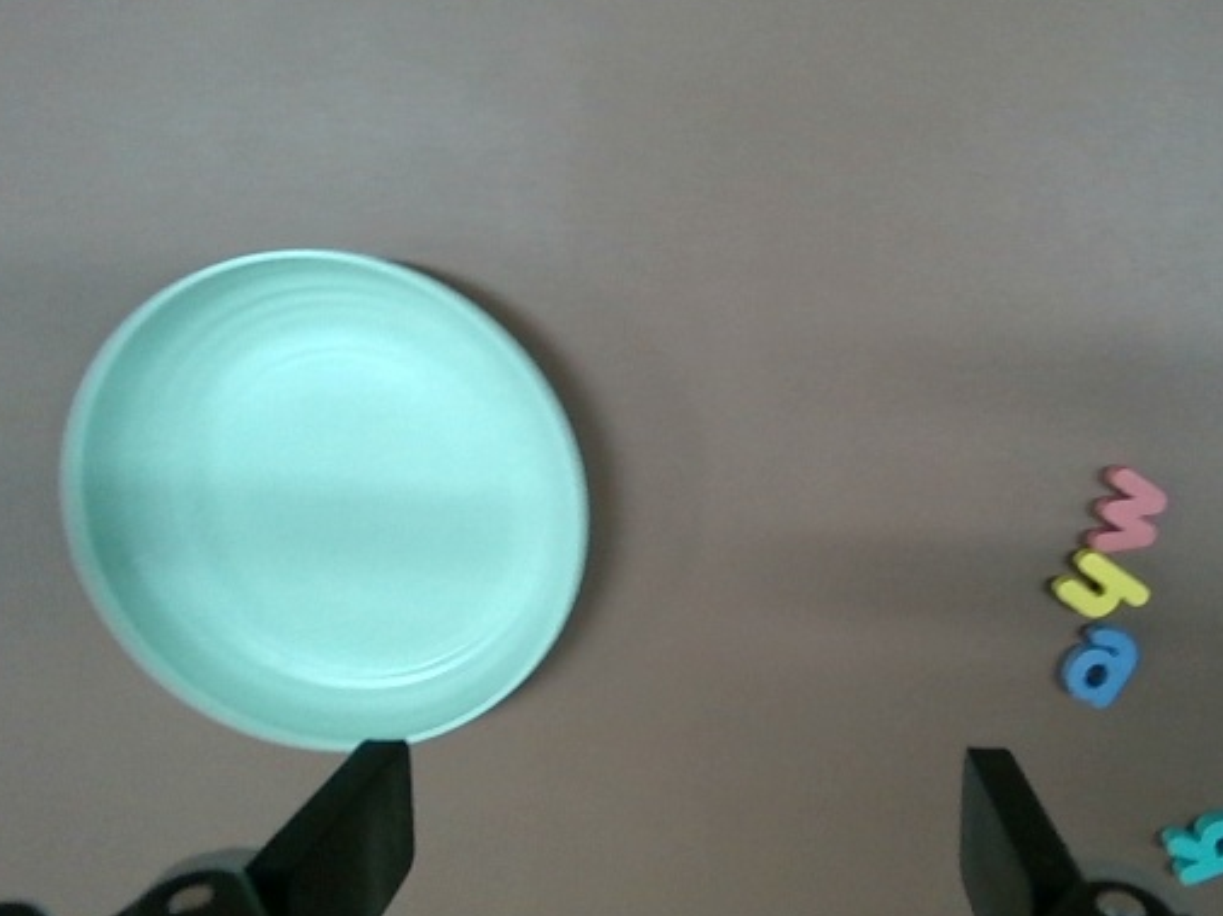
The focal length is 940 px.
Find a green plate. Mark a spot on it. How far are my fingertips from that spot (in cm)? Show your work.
Where the fingertips would meet: at (688, 792), depth ≈ 16.4 cm
Green plate: at (329, 501), depth ≈ 38.1 cm
Forward = object depth - fingertip depth = 38.1 - 16.4 = 21.7 cm
Right of the fingertips ≈ -16.0 cm
Down from the fingertips ≈ -3.6 cm
Straight-line distance = √(forward² + right² + down²) = √(21.7² + (-16.0)² + (-3.6)²) = 27.2 cm
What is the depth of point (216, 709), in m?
0.374
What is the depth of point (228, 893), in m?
0.110
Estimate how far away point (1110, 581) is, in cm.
38.3
